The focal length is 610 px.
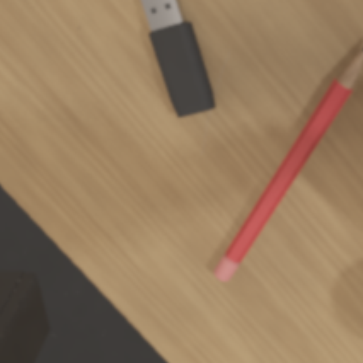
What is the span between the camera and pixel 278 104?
8.35 inches

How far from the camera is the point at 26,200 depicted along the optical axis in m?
0.264

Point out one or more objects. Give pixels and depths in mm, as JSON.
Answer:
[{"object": "plug", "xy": [177, 53], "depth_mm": 211}, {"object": "pencil", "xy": [290, 166], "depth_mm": 211}]

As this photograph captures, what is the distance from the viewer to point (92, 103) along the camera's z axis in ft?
0.782

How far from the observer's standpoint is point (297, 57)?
0.204 metres
